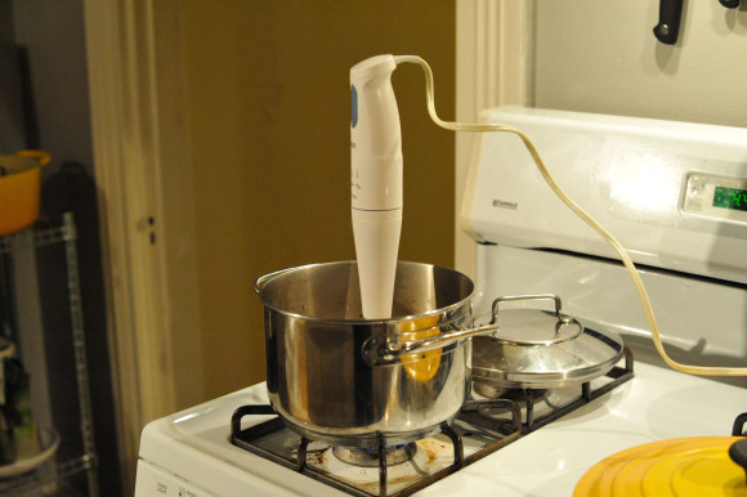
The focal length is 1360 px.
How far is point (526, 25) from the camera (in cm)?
199.1
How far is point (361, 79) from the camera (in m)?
1.449
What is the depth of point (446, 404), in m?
1.447
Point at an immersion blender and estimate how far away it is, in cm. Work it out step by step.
Pixel: (376, 182)
Edge pixels: (374, 58), (376, 318)
Span in pixels = √((376 − 374)² + (318 − 58)²) = 260 px
Actual span ≈ 28.0 cm
Depth = focal length × actual span / span in pixels = 1360 × 28.0 / 260 = 146.5 cm
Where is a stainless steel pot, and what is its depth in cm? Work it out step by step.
Pixel: (366, 354)
Edge pixels: (265, 349), (469, 357)
Span in pixels = √((469 − 265)² + (357 − 349)²) = 204 px
Actual span ≈ 21.3 cm
Depth = focal length × actual span / span in pixels = 1360 × 21.3 / 204 = 142.0 cm
